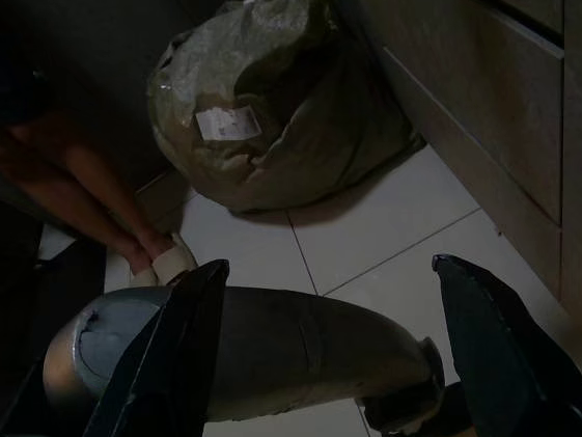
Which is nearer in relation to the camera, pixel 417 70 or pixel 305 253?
pixel 417 70

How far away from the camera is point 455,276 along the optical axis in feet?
0.34

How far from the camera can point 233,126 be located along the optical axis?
2.627 feet

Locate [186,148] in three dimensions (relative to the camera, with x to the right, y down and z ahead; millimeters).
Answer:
(-222, -149, 890)

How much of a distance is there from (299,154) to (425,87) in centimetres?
28.2

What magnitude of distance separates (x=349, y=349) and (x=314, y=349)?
36 millimetres

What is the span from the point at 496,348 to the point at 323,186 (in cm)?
84.9

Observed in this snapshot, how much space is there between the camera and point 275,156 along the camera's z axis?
32.76 inches

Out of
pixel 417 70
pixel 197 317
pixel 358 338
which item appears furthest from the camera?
pixel 417 70

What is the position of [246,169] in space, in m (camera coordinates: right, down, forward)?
(-0.092, -0.102, 0.868)

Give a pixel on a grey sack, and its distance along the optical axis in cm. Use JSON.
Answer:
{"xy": [268, 102], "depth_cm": 77.9}

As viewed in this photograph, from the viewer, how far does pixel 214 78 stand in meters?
0.78

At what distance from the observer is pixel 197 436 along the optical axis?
7.8 centimetres

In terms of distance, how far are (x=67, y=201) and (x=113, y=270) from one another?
0.32m

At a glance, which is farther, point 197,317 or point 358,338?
point 358,338

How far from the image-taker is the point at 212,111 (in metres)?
0.80

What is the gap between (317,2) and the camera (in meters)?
0.74

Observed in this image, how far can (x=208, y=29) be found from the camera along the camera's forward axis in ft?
2.64
